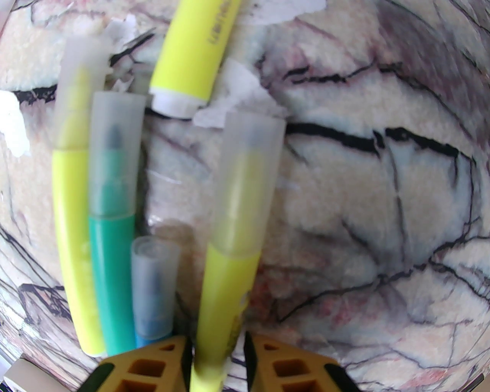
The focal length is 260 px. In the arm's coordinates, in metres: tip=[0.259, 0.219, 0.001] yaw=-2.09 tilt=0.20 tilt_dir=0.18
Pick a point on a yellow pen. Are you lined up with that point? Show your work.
Yellow pen: pixel (226, 291)
Where the gripper would land: (226, 326)
Error right in the image ≈ 0.001 m
Error up in the image ≈ 0.029 m
Image right, in the arm's axes = (cos(yaw), sin(yaw)) = (cos(-2.09), sin(-2.09)) = (-0.496, -0.868)
Image up, in the arm's axes = (-sin(yaw), cos(yaw)) = (0.868, -0.496)
Move = error right · image right + error up · image up = 0.001 · (-0.496, -0.868) + 0.029 · (0.868, -0.496) = (0.025, -0.015) m
New position = tip + move = (0.259, 0.219) + (0.025, -0.015) = (0.284, 0.204) m
Length of the move = √(0.025² + (-0.015)²) = 0.029 m
Lined up (within 0.02 m)? 0.029 ≥ 0.02, so no
